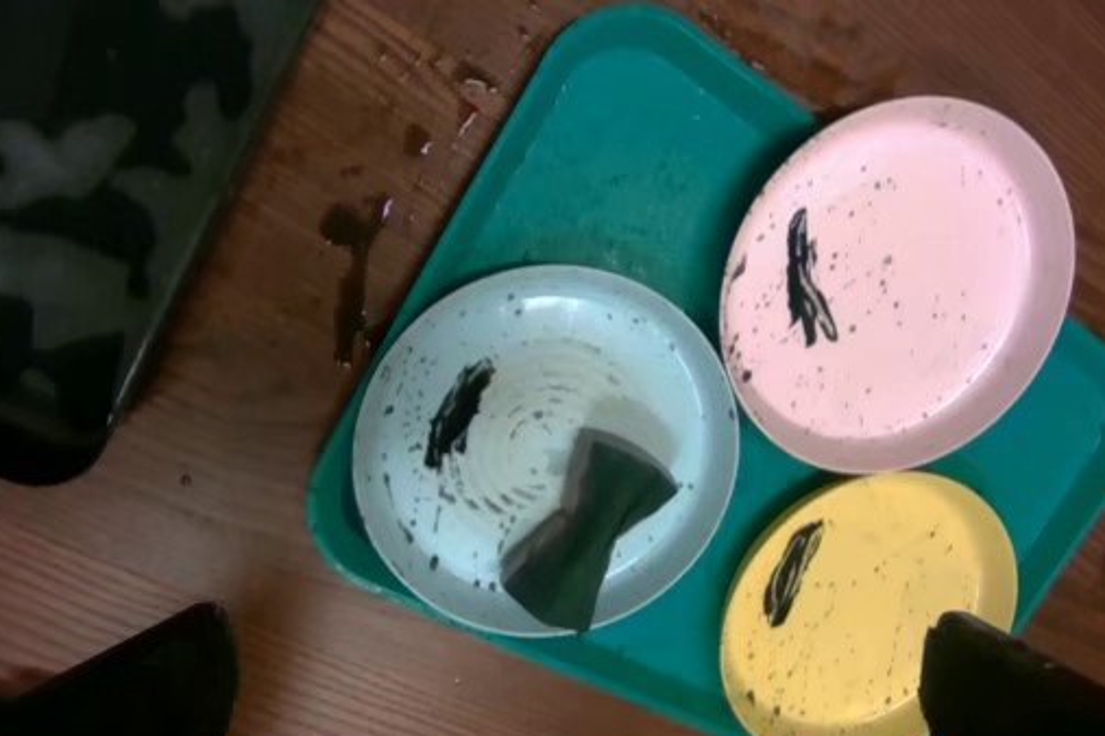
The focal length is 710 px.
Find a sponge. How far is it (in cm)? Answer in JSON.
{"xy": [587, 523], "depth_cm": 33.9}
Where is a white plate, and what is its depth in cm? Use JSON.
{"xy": [899, 284], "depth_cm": 36.1}
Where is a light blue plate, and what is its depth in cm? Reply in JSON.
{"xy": [513, 382], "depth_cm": 34.3}
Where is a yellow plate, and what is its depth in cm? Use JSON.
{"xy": [872, 617], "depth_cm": 42.0}
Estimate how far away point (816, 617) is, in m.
0.412
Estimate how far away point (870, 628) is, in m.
0.422
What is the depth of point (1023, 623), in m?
0.431
